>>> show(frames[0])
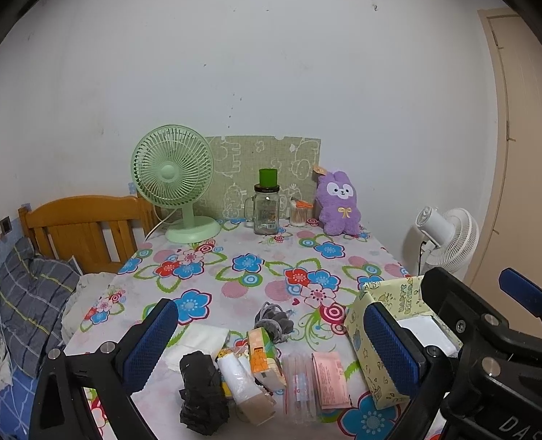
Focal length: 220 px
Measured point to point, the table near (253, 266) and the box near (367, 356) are 325 millimetres apart.
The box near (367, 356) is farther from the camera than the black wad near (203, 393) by 55 millimetres.
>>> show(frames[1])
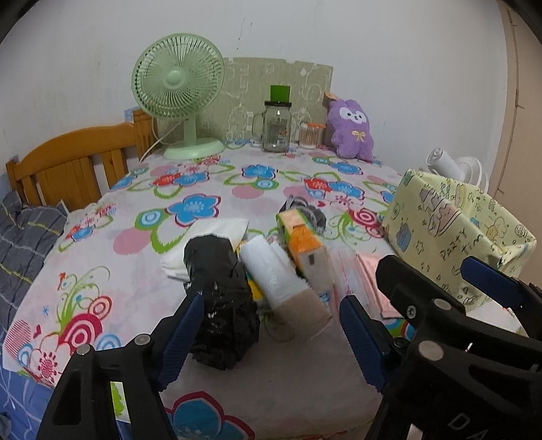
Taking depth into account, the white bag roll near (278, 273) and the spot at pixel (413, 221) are 168 millimetres apart.
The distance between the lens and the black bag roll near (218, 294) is 132 millimetres.
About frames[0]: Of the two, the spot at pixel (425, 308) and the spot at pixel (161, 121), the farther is the spot at pixel (161, 121).
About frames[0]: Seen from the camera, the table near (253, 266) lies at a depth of 499 millimetres.
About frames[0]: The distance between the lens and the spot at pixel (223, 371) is 212 millimetres.
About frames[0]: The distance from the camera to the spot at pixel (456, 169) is 762 millimetres.
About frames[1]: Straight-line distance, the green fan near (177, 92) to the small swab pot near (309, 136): 395 millimetres.
